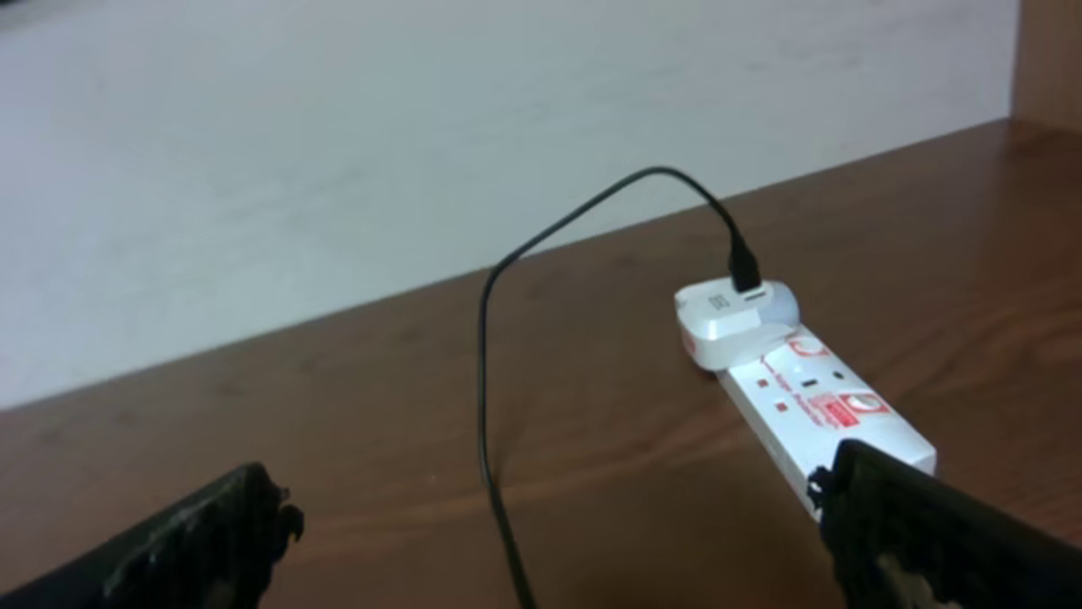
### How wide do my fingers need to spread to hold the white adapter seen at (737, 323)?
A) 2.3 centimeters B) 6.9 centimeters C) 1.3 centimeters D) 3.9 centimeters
B)

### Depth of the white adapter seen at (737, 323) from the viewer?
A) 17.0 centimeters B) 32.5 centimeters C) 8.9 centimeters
B)

